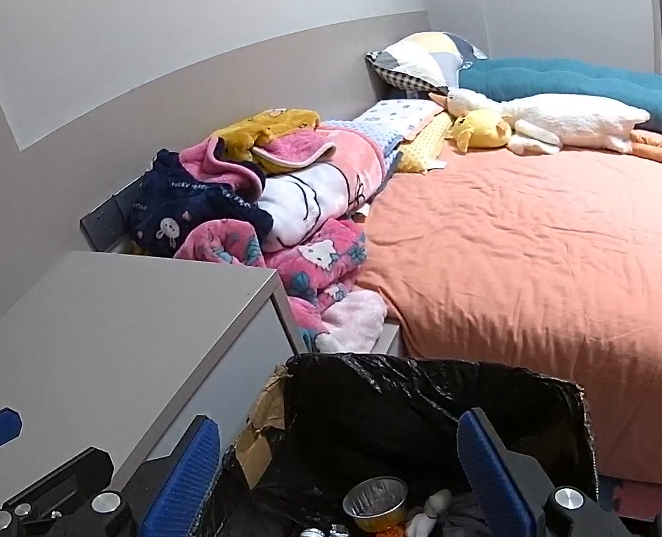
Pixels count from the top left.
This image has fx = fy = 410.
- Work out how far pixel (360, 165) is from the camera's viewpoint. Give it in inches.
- 37.4 in
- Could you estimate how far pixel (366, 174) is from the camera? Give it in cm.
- 97.3 cm
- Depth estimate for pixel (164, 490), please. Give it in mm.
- 79 mm
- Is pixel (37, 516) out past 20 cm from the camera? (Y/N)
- N
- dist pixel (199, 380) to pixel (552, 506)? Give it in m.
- 0.303 m
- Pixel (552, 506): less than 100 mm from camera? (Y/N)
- Y
